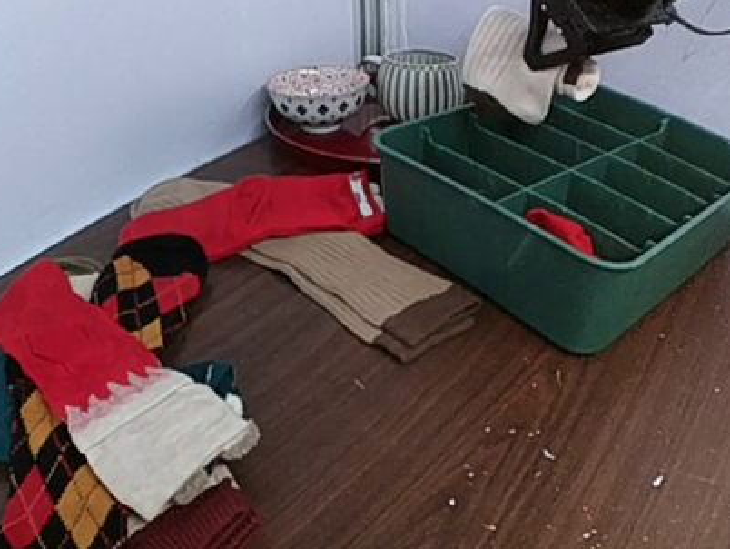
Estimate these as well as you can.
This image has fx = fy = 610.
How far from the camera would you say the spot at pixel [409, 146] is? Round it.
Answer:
roughly 0.50 meters
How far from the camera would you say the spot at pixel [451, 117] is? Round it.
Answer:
roughly 0.52 meters
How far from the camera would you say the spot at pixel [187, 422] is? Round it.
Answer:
roughly 0.31 meters
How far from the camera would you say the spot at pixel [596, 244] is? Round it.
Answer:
roughly 0.42 meters
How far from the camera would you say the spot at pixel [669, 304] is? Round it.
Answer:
roughly 0.44 meters
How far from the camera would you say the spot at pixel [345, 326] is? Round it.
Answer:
roughly 0.41 meters
